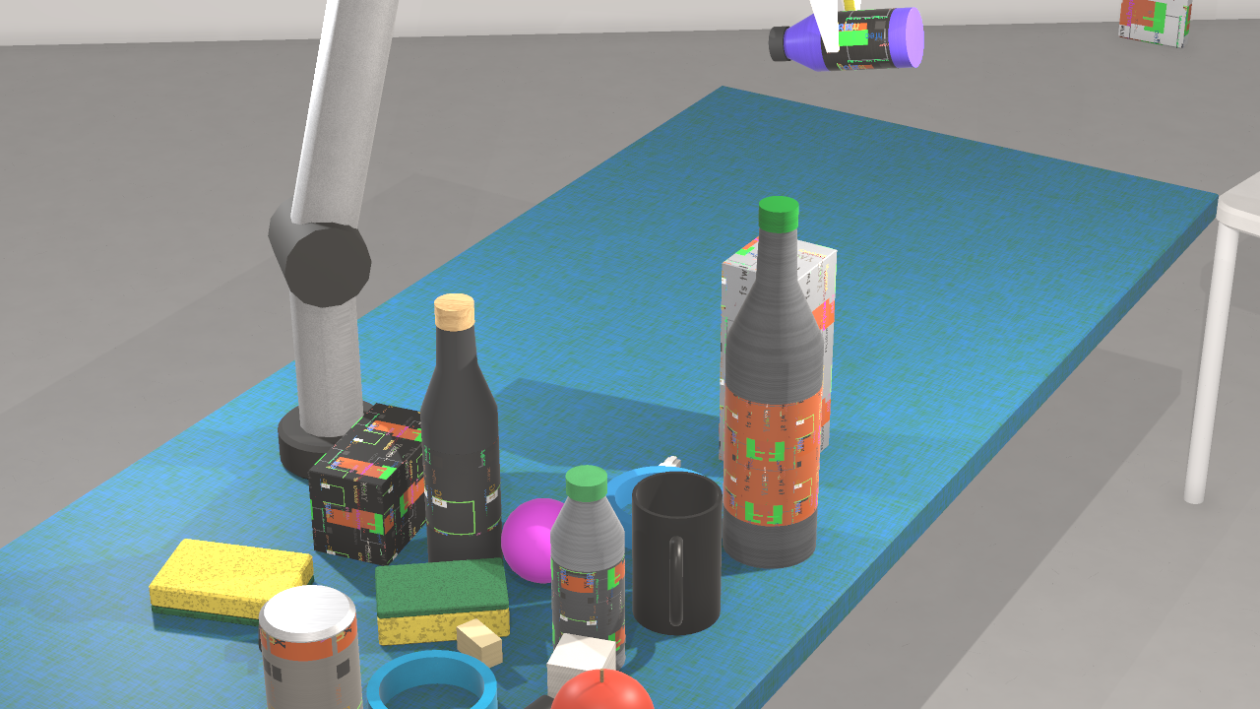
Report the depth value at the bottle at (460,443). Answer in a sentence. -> The estimated depth of the bottle at (460,443) from the camera is 5.8 ft.
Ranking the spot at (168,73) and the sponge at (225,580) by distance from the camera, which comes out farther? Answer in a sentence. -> Of the spot at (168,73) and the sponge at (225,580), the one with the larger depth is the spot at (168,73).
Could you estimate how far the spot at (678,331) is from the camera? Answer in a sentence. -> Relative to the camera, the spot at (678,331) sits at a depth of 7.2 ft.
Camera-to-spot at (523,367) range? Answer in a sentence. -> The spot at (523,367) appears at a camera distance of 7.0 ft.
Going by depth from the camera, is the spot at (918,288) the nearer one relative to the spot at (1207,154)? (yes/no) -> yes
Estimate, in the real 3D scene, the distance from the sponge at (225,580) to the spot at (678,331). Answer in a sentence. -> The distance from the sponge at (225,580) to the spot at (678,331) is 1.9 ft.
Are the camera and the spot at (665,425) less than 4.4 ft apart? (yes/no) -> no
